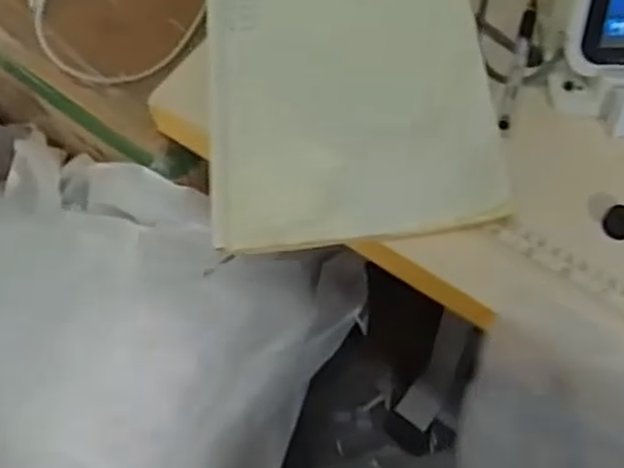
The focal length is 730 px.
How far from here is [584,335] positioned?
1.304ft

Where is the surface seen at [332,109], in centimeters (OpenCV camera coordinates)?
(1.5, -8.8, 51.5)

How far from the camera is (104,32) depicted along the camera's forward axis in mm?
633

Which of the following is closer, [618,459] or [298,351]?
[618,459]

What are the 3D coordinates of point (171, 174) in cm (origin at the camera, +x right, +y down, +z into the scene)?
(-11.5, -4.9, 61.2)

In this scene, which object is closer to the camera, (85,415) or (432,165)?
(432,165)

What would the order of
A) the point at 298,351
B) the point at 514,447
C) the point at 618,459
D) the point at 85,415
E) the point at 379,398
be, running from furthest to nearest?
the point at 379,398, the point at 298,351, the point at 85,415, the point at 514,447, the point at 618,459

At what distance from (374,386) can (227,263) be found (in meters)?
0.567

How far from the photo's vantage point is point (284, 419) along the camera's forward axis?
0.728 m

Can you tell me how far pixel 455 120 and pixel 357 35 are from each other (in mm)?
104

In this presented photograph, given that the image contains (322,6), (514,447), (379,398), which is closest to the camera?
(514,447)

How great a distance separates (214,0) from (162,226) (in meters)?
0.214

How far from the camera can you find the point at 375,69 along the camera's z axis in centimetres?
52.3

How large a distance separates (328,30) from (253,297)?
251 millimetres

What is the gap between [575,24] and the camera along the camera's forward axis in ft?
1.478

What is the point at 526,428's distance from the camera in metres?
0.421

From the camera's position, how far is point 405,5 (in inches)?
20.77

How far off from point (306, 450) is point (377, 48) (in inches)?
29.48

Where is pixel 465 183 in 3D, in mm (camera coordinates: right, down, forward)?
(98, -32, 458)

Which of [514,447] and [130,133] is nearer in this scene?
[514,447]

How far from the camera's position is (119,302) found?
629 mm

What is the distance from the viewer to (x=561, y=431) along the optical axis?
1.310ft

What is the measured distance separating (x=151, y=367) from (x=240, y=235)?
21.3cm
